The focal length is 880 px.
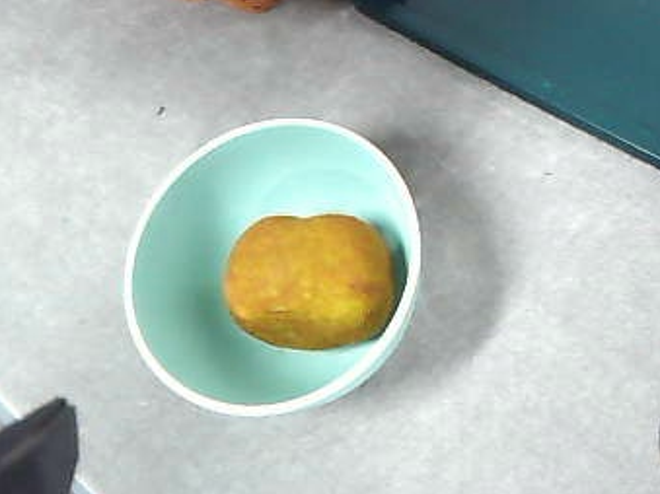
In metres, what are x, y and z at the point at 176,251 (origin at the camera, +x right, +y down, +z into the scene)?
(-0.063, 0.002, 0.366)

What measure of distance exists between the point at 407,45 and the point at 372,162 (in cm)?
9.6

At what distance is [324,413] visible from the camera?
0.369 meters

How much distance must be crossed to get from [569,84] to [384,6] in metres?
0.101

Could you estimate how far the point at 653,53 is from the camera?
37.4cm

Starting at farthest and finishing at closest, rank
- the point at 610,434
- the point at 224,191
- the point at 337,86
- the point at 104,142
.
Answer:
the point at 104,142 → the point at 337,86 → the point at 224,191 → the point at 610,434

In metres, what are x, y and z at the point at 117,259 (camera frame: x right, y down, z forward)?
(-0.101, 0.006, 0.426)

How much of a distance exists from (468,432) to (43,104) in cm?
28.5

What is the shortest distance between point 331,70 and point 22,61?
0.181 m

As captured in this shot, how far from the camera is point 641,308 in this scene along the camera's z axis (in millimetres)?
342

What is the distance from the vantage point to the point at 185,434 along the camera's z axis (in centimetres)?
38.4

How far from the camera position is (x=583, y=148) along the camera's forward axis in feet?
1.223

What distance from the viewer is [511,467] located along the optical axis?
0.337 m

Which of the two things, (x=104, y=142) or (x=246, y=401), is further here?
(x=104, y=142)

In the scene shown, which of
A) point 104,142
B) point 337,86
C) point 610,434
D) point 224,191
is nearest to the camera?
point 610,434

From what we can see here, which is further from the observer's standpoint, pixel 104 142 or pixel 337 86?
pixel 104 142

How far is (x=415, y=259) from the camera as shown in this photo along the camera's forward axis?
1.089ft

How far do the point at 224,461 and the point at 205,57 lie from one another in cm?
20.5

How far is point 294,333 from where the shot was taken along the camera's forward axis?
350 millimetres

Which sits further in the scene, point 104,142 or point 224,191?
point 104,142

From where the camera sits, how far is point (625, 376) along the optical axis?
1.101ft

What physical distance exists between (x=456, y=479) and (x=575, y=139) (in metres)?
0.152

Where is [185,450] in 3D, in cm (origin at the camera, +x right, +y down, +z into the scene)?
(-6.1, 8.7, 38.2)
